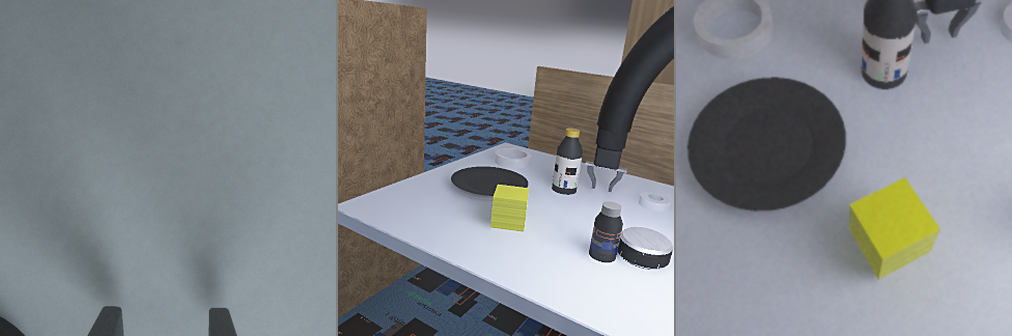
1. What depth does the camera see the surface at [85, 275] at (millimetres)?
Around 123mm.
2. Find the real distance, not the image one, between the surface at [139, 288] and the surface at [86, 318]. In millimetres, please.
Roughly 26mm in a straight line.
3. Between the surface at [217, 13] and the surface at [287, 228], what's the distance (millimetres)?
Roughly 73mm in a straight line.
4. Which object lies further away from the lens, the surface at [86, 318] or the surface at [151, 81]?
I'd go with the surface at [86, 318].
